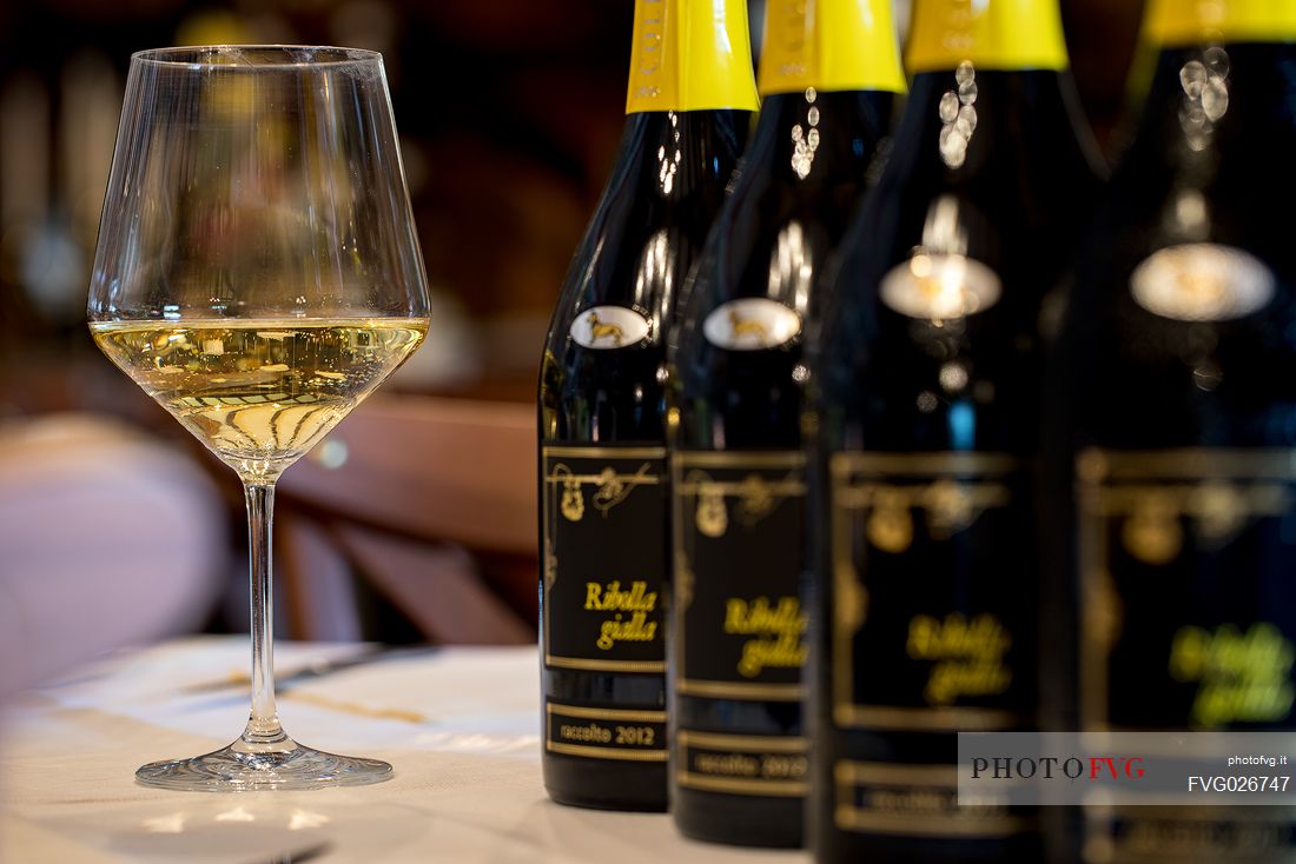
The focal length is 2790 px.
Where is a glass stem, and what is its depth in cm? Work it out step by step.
Location: (262, 624)
Opposite edges: (259, 485), (264, 751)
Size in pixels = √((264 − 259)² + (751 − 485)²) = 266 px
Real size ≈ 8.2 cm
Depth = focal length × real size ÷ size in pixels = 2790 × 8.2 ÷ 266 = 86.0 cm
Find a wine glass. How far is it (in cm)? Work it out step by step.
Location: (256, 299)
Opposite edges: (256, 46), (266, 786)
Size in pixels = √((266 − 256)² + (786 − 46)²) = 740 px
Real size ≈ 22.6 cm
Depth = focal length × real size ÷ size in pixels = 2790 × 22.6 ÷ 740 = 85.2 cm
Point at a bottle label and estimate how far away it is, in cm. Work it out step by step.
Location: (930, 626)
Opposite edges: (917, 830), (940, 454)
Size in pixels = √((940 − 917)² + (830 − 454)²) = 377 px
Real size ≈ 8.8 cm
Depth = focal length × real size ÷ size in pixels = 2790 × 8.8 ÷ 377 = 65.1 cm
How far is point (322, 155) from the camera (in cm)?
85.0
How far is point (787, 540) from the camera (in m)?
0.710
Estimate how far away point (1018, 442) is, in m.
0.650
